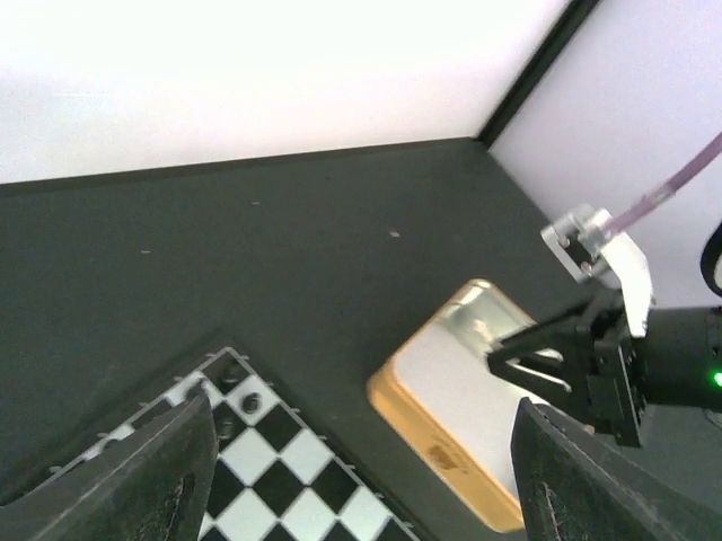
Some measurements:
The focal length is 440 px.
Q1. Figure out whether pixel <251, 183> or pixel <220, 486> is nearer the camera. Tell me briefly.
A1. Pixel <220, 486>, it seems.

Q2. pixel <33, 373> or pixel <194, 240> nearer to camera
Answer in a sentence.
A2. Pixel <33, 373> is closer to the camera.

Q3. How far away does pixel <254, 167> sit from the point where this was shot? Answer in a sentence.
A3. Pixel <254, 167> sits about 54.5 cm away.

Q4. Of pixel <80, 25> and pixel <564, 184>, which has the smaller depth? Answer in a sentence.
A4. Pixel <80, 25> is closest.

